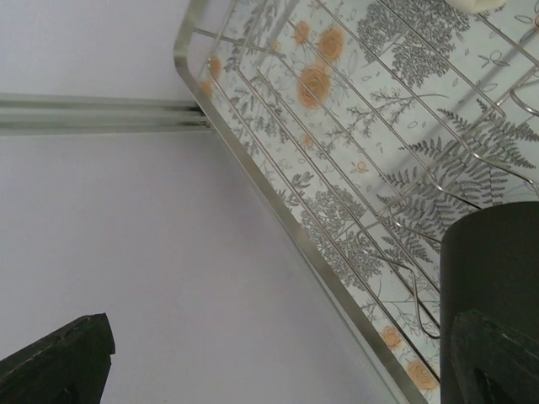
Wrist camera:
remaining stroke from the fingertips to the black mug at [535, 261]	2.4 inches.
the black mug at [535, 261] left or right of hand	Right.
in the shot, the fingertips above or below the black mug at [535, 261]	Below.
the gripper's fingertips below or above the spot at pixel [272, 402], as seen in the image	Above.
